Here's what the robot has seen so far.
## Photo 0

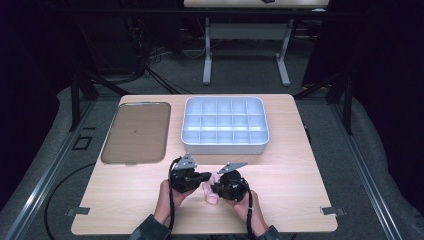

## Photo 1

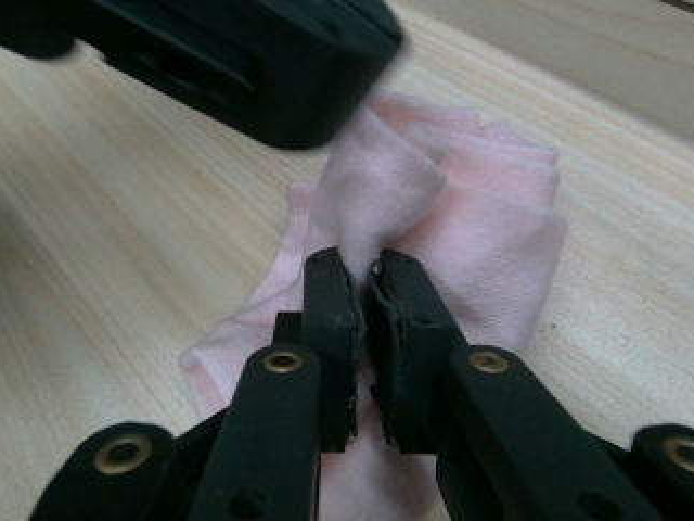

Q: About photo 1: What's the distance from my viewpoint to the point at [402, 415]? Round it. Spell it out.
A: seven centimetres
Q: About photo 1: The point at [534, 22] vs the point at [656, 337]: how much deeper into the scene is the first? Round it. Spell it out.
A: four centimetres
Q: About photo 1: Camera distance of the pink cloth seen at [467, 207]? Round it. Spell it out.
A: nine centimetres
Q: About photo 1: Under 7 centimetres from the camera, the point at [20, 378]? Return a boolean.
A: false
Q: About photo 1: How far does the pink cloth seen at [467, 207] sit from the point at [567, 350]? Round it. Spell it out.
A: five centimetres
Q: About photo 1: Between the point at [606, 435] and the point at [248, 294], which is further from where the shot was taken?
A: the point at [248, 294]
